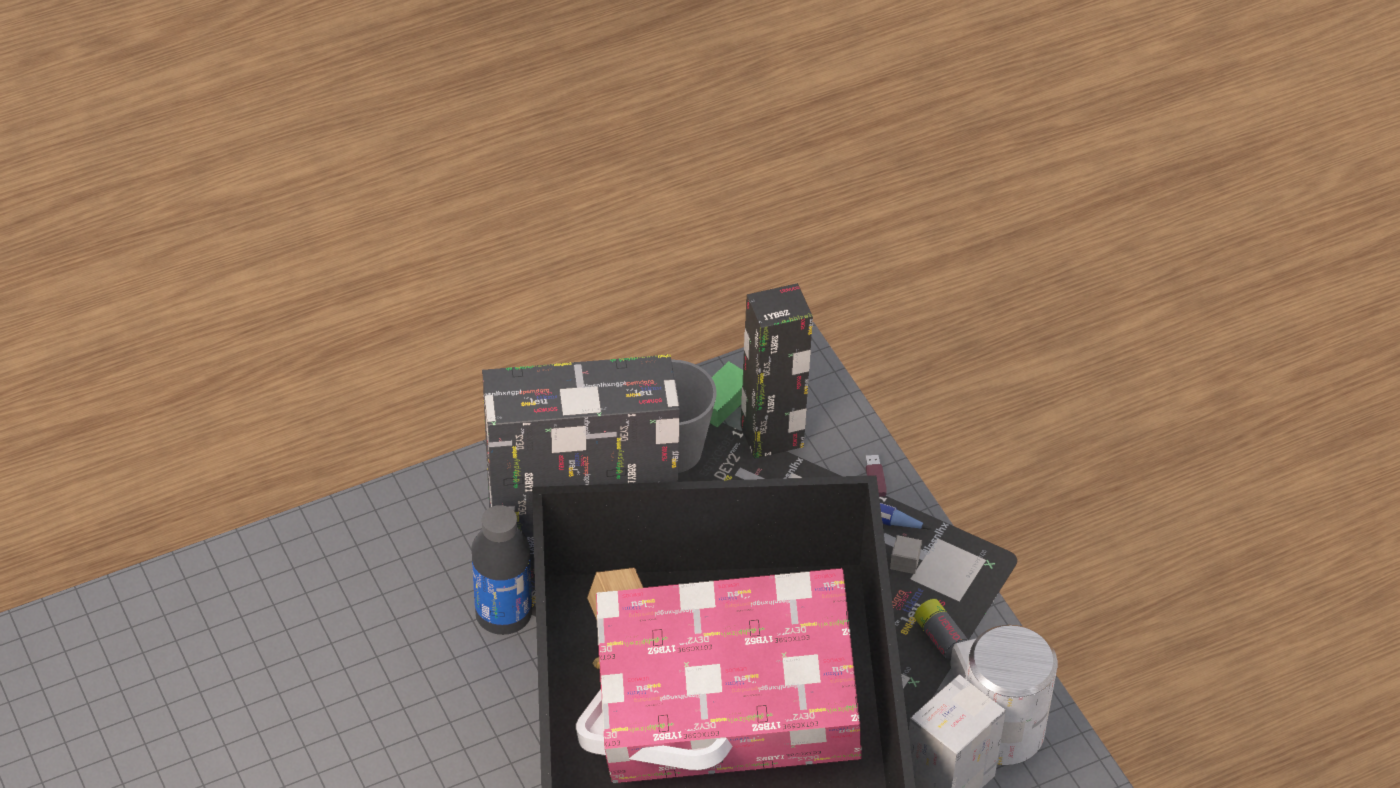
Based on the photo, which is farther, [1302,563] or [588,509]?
[1302,563]

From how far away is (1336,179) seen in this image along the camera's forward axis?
13.104 feet

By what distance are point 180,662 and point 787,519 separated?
0.545 metres

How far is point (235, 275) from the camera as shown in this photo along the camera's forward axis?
12.615ft

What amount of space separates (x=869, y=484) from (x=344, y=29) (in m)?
1.700

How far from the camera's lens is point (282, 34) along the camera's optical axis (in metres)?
4.133

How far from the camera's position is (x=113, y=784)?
2.596 metres

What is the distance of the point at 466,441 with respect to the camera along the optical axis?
3.677 meters

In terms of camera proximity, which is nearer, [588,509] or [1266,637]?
[588,509]

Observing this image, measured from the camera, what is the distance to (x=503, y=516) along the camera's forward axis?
8.601ft

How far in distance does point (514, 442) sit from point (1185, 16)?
6.118ft

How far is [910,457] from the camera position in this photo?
12.056ft

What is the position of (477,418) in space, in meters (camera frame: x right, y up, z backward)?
(-0.268, -0.030, -3.701)

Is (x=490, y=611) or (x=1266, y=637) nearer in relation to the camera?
(x=490, y=611)

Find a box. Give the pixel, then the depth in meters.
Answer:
(578, 428), 2.610 meters

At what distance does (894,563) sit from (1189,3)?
168.8 cm

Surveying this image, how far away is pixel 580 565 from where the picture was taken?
8.974 feet

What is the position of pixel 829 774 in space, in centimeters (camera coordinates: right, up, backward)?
(11.0, -32.4, -261.2)
